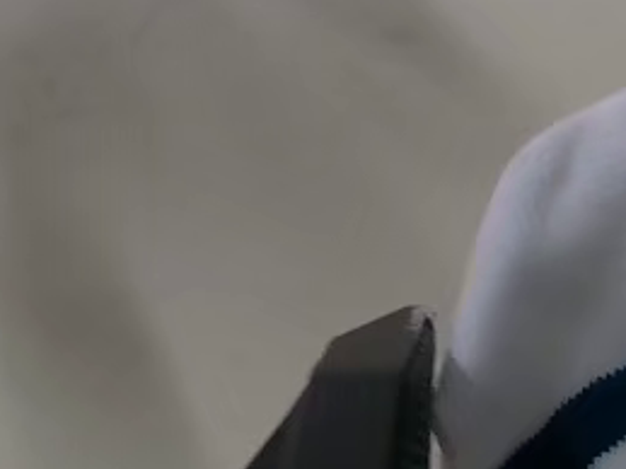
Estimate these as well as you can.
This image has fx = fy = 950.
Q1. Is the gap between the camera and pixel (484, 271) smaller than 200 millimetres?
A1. Yes

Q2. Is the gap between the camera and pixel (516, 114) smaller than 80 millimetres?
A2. No

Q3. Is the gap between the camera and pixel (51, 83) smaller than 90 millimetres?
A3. No

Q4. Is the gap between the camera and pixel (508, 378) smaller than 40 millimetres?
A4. No

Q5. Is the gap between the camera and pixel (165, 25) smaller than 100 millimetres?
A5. No

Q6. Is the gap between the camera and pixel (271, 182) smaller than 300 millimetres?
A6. Yes

